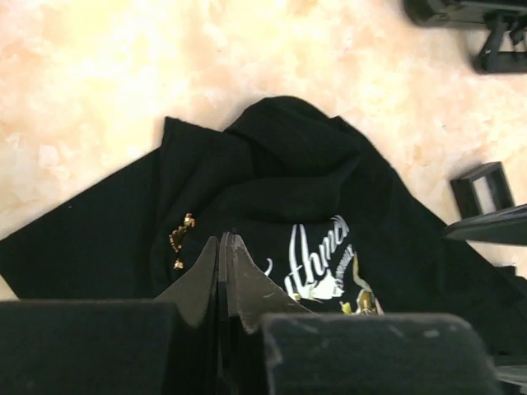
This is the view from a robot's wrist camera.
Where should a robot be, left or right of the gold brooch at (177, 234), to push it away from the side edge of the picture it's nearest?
left
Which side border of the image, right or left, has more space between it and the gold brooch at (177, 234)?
right
